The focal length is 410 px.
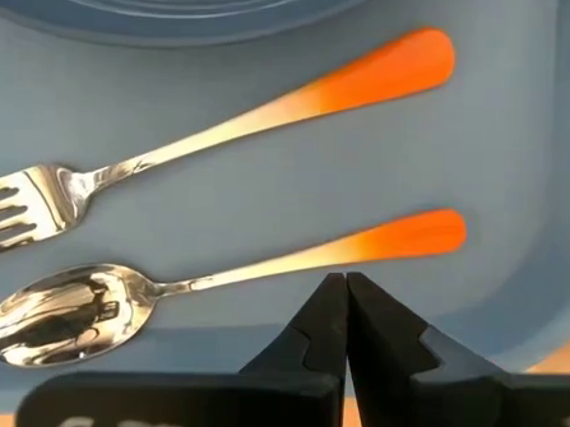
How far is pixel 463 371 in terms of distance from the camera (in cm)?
5.7

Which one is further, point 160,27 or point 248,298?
point 248,298

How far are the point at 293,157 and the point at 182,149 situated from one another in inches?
1.51

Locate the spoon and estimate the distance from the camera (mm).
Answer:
(211, 279), 153 mm

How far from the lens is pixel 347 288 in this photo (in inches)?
3.70

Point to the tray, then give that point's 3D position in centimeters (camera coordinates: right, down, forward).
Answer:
[529,139], at (9.0, -2.7, 14.8)

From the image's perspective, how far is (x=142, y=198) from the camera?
0.482 feet

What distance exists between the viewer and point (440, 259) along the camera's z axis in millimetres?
156

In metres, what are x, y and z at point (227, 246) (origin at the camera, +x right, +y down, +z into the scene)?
(-0.021, 0.012, 0.152)

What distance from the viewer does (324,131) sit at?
0.145m

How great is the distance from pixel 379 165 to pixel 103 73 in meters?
0.099

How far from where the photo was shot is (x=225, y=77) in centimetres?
14.1

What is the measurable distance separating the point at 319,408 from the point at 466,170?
0.445 ft

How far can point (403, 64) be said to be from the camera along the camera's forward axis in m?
0.142

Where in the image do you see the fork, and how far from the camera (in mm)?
(188, 143), 144 mm

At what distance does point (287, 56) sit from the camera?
141mm

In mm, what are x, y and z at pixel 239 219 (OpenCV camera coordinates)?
(-16, 2, 150)

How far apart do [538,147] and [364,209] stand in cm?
6.9
